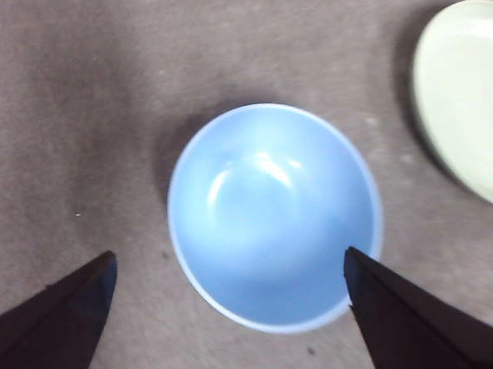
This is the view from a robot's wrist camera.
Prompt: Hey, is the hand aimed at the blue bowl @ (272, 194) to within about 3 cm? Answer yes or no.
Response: no

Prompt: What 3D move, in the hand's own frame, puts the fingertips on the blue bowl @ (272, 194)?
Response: right 2.9 cm, down 4.4 cm, forward 15.0 cm

